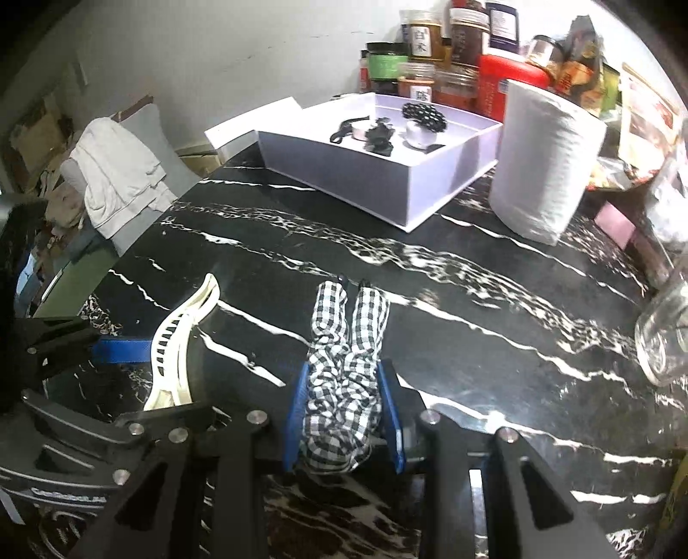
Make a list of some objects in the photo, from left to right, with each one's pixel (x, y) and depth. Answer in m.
gray chair: [145, 124]; 0.606 m
white box: [403, 189]; 0.178 m

